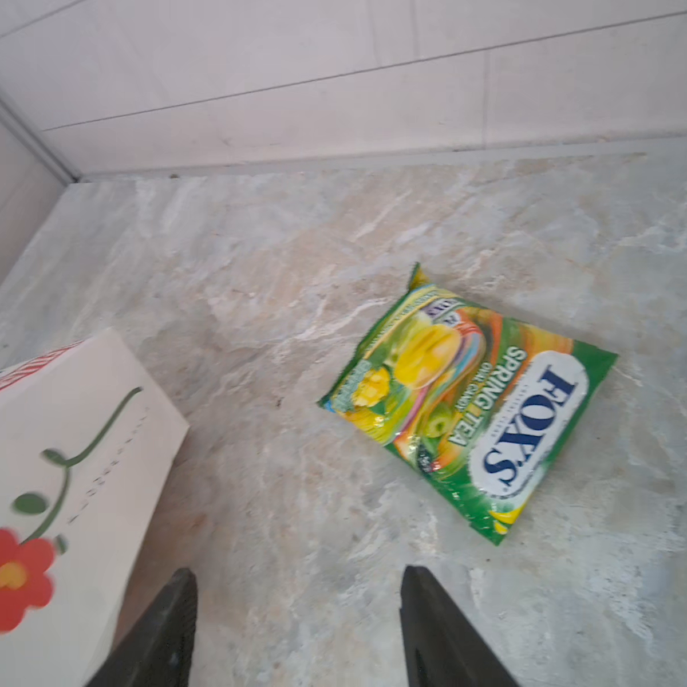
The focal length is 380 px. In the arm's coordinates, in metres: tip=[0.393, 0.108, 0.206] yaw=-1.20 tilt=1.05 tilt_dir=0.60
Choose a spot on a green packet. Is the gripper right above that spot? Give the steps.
Green packet: at (464, 387)
Going straight down, the gripper lands at: (399, 605)
Error right in the picture ≈ 0.063 m
Error up in the picture ≈ 0.115 m
Picture right, in the arm's axes = (cos(yaw), sin(yaw)) = (cos(-1.20), sin(-1.20)) = (0.362, -0.932)
Picture up, in the arm's axes = (-sin(yaw), cos(yaw)) = (0.932, 0.362)
Move = error right × picture right + error up × picture up = 0.063 × (0.362, -0.932) + 0.115 × (0.932, 0.362) = (0.130, -0.017) m
New position = tip + move = (0.393, 0.108) + (0.130, -0.017) = (0.523, 0.091) m
Distance to move = √(0.130² + (-0.017)²) = 0.131 m
Lined up (within 0.02 m)? 0.131 ≥ 0.02, so no
